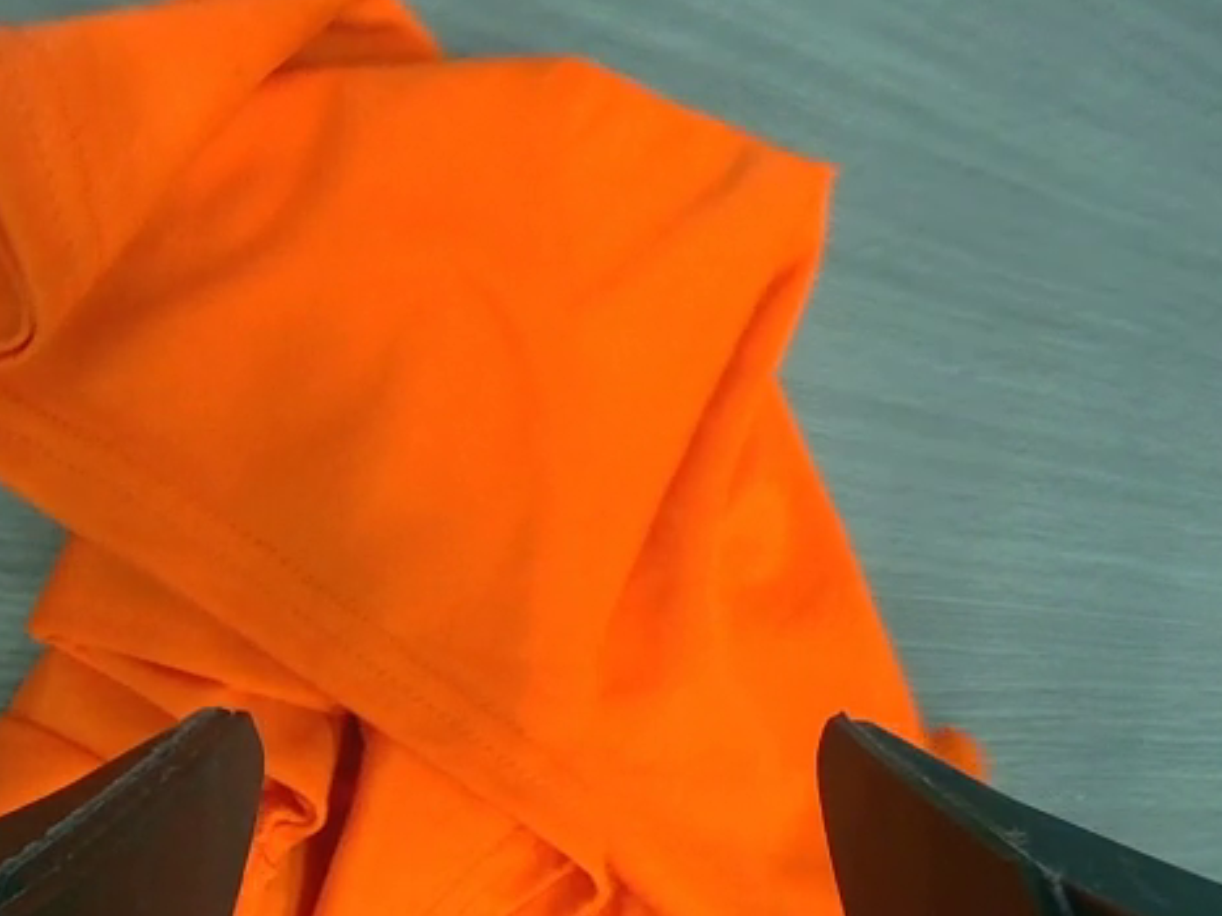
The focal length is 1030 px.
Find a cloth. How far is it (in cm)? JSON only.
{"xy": [375, 346], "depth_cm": 21.1}
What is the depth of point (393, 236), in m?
0.213
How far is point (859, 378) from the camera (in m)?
0.308
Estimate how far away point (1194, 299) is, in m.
0.379
